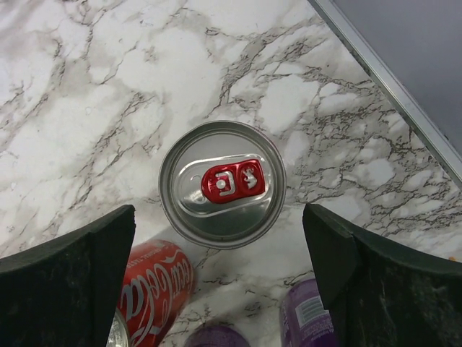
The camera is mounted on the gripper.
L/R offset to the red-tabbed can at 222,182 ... right: 0.3 cm
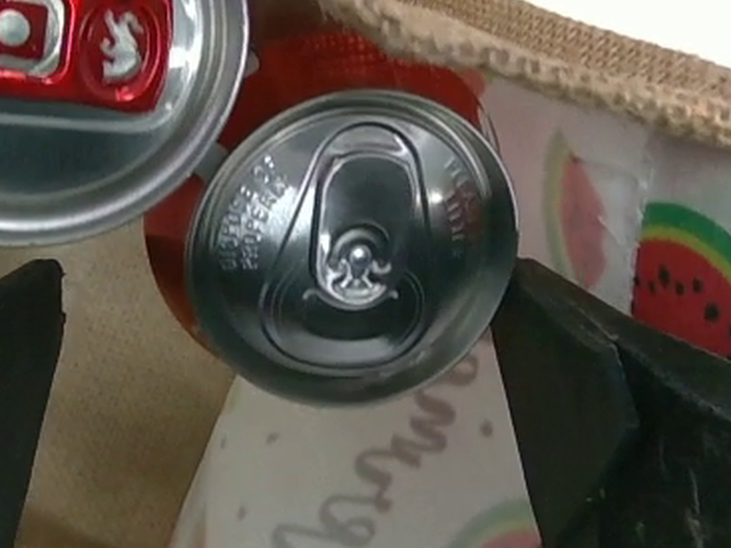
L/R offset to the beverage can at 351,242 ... right: 1.3 cm
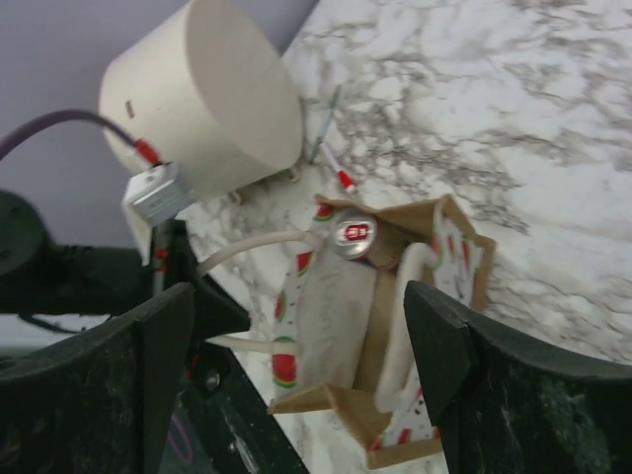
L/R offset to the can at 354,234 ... right: 4.3 cm
